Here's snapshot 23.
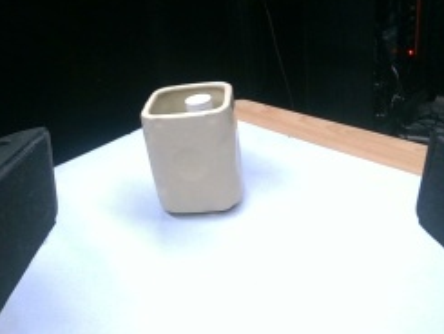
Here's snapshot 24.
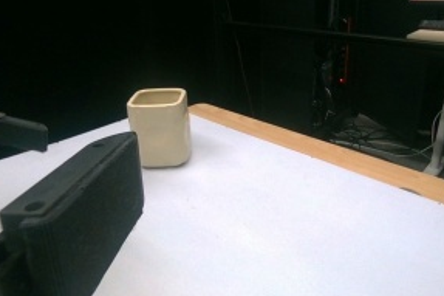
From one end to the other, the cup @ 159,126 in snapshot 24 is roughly 13 cm.
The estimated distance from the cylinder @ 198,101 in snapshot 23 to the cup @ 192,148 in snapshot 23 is 6 cm.
